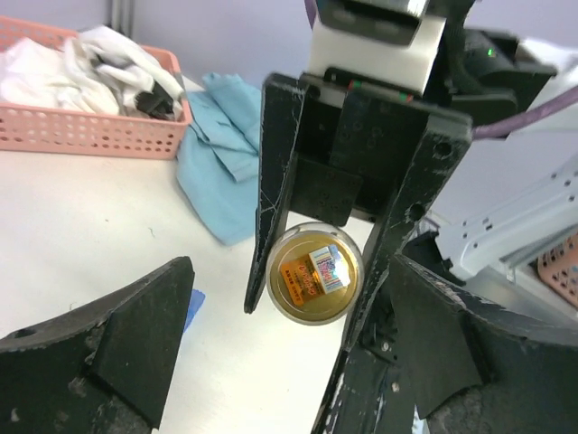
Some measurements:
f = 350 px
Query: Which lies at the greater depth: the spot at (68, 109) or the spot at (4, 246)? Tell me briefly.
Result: the spot at (68, 109)
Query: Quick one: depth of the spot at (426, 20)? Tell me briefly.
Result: Looks like 14.4 centimetres.
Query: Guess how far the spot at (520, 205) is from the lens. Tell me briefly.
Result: It's roughly 40.6 centimetres from the lens.
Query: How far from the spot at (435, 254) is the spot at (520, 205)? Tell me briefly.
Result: My estimate is 11.3 centimetres.
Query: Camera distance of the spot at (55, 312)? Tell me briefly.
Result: I'd estimate 37.7 centimetres.
